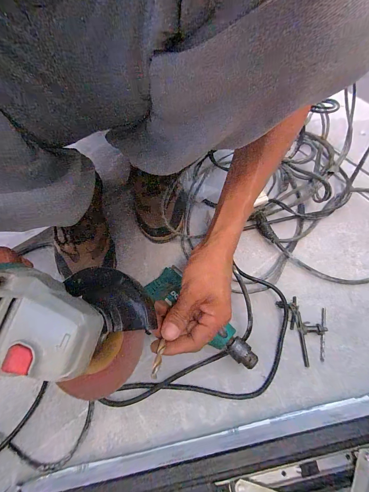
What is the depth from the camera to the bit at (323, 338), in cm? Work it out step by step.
Edges: (324, 307), (322, 362)
Actual size across the line of sight: about 8.5 cm
Size in pixels = sqrt((324 - 322)^2 + (362 - 307)^2) = 55 px
Focal length: about 230 px
Depth = focal length * actual size / size in pixels = 230 * 8.5 / 55 = 35.5 cm
